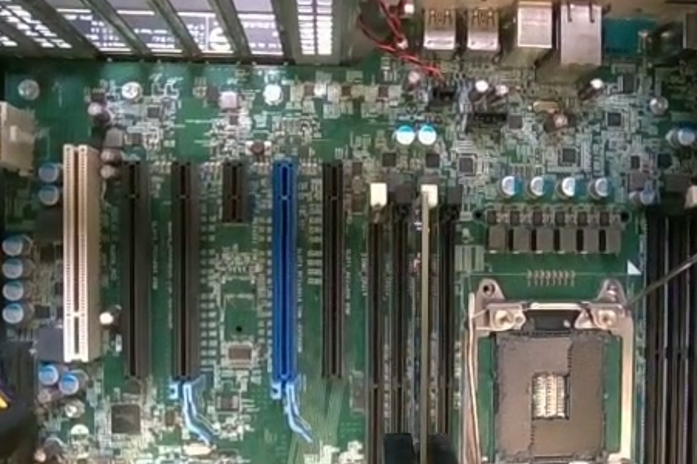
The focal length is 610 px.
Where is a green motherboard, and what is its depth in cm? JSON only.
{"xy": [232, 121], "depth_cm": 25.7}
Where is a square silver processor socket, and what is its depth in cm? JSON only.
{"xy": [552, 392], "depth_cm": 26.7}
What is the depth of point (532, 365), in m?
0.266
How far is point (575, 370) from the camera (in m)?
0.268
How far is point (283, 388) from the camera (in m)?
0.253
